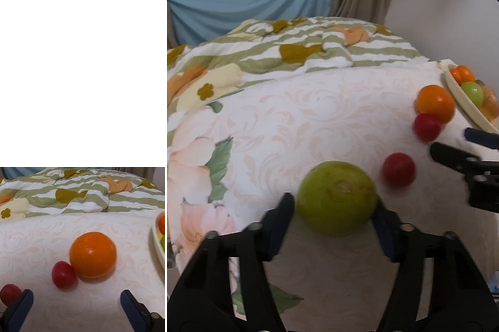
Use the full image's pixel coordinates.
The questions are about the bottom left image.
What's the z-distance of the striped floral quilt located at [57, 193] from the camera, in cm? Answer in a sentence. The distance between the lens and the striped floral quilt located at [57, 193] is 53.7 cm.
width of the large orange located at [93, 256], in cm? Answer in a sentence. To fit around the large orange located at [93, 256], the fingers should spread 5.4 cm.
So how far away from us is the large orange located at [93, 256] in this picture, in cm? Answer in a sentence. The large orange located at [93, 256] appears at a camera distance of 12.2 cm.
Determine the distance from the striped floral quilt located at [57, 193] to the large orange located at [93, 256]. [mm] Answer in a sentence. The direct distance between the striped floral quilt located at [57, 193] and the large orange located at [93, 256] works out to 555 mm.
